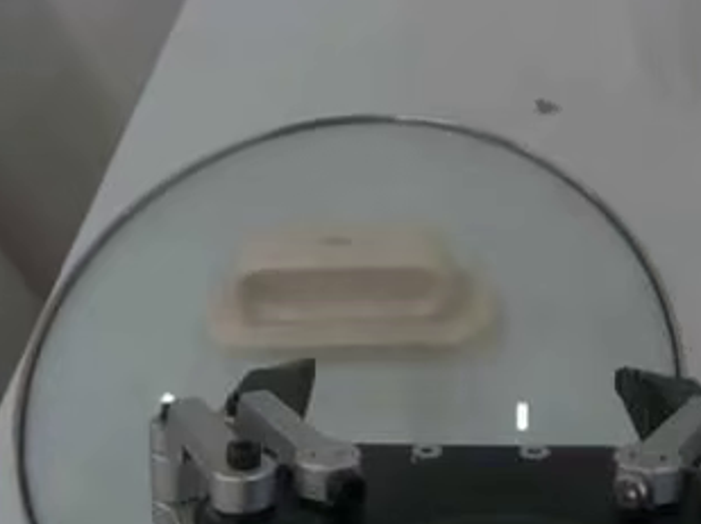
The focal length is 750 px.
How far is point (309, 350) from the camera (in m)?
0.320
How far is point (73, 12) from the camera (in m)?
0.727
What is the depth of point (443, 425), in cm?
30.5
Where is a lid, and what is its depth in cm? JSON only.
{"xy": [511, 386], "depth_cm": 31.5}
